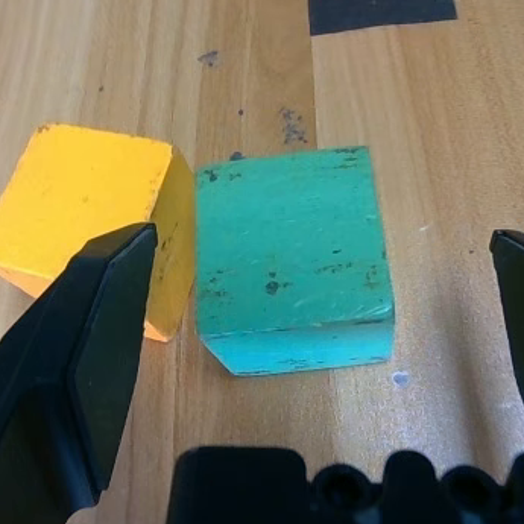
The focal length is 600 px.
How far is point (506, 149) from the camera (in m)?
0.180
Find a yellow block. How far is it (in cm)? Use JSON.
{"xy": [81, 184], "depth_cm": 14.4}
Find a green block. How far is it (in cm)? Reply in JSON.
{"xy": [293, 275], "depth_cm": 12.6}
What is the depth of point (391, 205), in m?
0.177
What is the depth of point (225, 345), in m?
0.130
